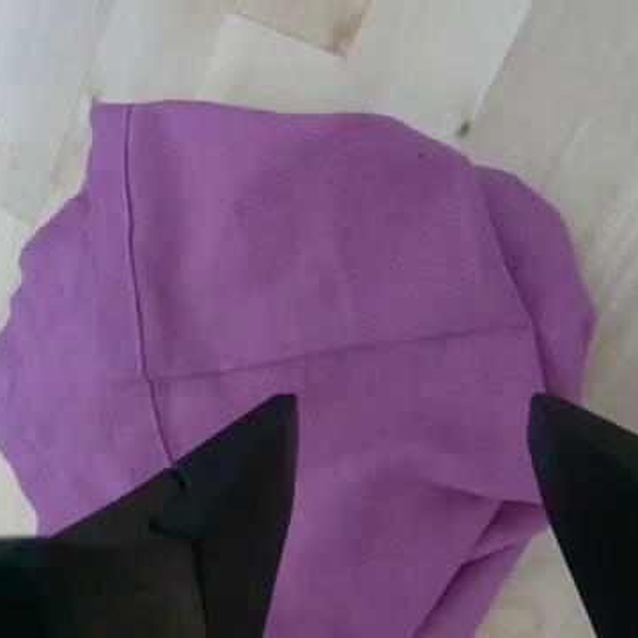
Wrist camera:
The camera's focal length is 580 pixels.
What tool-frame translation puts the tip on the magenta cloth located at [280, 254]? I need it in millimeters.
left by 34 / up by 20 / forward by 56
